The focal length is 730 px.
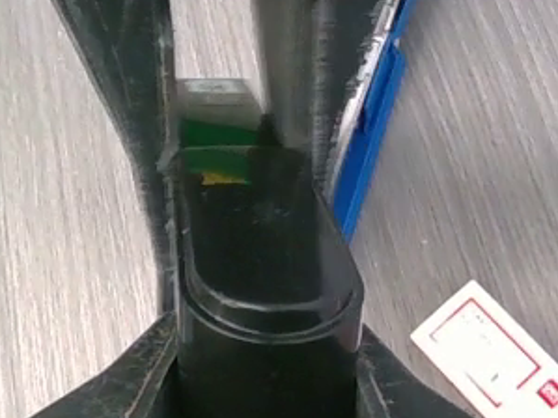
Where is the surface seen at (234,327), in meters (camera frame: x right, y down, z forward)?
(-0.006, 0.016, 0.099)

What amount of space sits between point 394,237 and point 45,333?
0.592 ft

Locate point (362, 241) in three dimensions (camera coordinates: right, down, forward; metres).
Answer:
(0.041, 0.016, 0.354)

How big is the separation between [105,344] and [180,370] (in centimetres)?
26.2

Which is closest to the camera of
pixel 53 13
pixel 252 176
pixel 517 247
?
pixel 252 176

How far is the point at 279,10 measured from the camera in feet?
0.490

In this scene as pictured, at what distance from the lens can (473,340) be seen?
1.042 feet

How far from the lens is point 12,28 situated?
43.6 cm

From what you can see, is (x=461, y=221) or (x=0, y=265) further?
(x=0, y=265)

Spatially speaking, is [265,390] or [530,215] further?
[530,215]

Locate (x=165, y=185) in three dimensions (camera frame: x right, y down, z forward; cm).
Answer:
(-2.3, -0.5, 14.9)

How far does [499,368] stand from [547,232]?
0.234ft

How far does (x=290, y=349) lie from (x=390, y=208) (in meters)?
0.266

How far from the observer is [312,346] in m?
0.099

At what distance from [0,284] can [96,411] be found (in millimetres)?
311

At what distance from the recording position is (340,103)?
148 mm

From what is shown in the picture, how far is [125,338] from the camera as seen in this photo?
0.357 metres

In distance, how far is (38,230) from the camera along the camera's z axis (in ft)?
1.266

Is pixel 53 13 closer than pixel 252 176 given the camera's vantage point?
No

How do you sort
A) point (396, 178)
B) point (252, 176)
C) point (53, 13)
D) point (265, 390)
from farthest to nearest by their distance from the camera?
point (53, 13), point (396, 178), point (252, 176), point (265, 390)

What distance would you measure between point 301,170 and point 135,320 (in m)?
0.246

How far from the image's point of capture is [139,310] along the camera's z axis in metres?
0.361

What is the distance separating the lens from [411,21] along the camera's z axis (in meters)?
0.392
